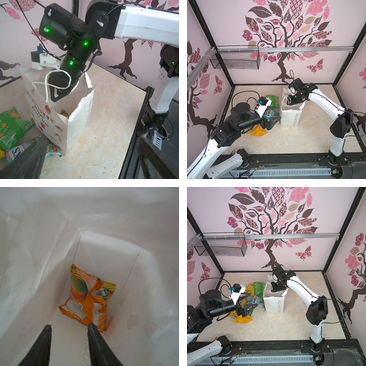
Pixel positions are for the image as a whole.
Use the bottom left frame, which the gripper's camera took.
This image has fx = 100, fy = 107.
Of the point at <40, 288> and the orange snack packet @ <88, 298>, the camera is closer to the point at <40, 288>.
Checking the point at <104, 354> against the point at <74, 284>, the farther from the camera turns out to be the point at <74, 284>.
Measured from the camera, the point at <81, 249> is 259 millimetres away.
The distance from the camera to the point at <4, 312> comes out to 105 millimetres.
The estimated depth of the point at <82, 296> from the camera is 227 millimetres.
